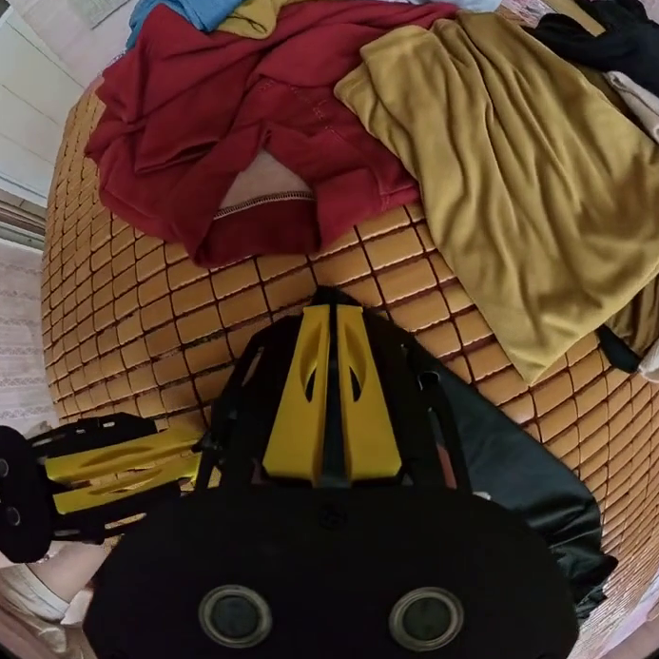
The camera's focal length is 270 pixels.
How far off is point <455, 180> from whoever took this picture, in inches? 5 in or so.
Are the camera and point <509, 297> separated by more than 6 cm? yes
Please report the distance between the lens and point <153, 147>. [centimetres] Roughly 16 cm.
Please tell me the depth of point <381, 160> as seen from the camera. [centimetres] Somewhere near 14 cm.
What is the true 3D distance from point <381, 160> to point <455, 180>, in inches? ~2 in
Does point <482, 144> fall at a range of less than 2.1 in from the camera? no
